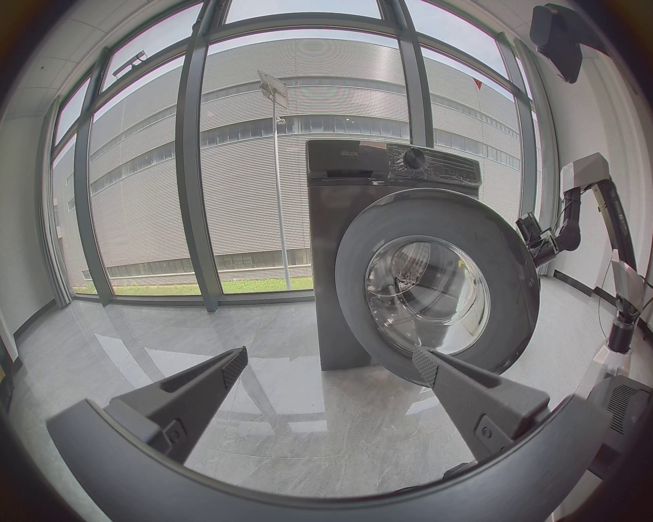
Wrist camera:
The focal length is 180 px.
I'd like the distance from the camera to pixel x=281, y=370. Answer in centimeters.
roughly 68.3 cm
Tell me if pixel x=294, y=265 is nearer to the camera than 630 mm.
nope
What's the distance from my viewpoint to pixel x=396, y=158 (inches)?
roughly 16.3 in
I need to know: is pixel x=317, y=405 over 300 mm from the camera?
yep
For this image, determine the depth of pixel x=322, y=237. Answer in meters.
roughly 0.475 m
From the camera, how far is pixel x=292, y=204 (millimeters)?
roughly 1069 mm
